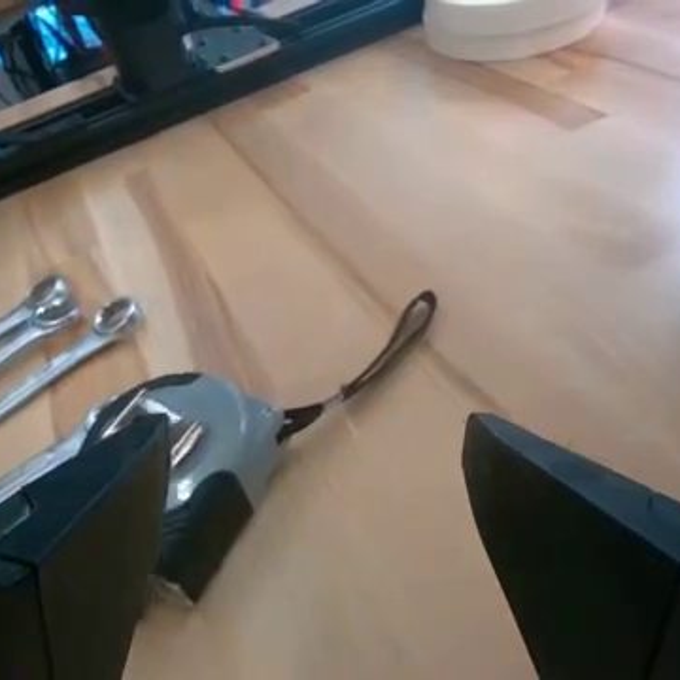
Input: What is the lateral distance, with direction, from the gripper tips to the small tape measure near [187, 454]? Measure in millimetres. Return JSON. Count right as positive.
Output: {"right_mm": -39}
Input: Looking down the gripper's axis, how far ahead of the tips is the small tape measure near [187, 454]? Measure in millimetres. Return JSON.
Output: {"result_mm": 66}
